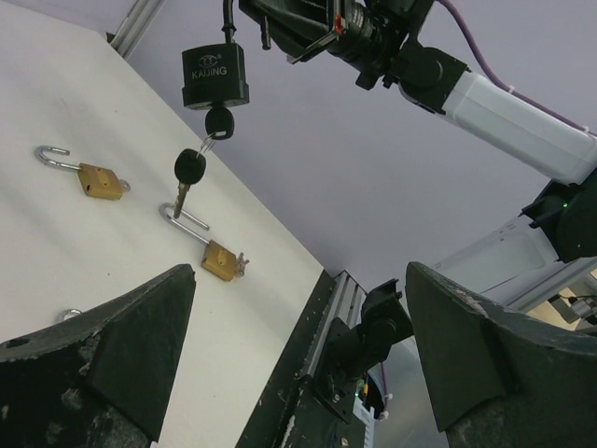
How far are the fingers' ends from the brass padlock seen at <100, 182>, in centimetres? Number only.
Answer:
38.0
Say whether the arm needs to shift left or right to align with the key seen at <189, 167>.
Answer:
left
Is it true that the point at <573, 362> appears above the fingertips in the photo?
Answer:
no
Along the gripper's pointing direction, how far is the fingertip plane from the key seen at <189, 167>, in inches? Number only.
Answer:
6.5
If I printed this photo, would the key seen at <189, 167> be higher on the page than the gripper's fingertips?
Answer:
yes
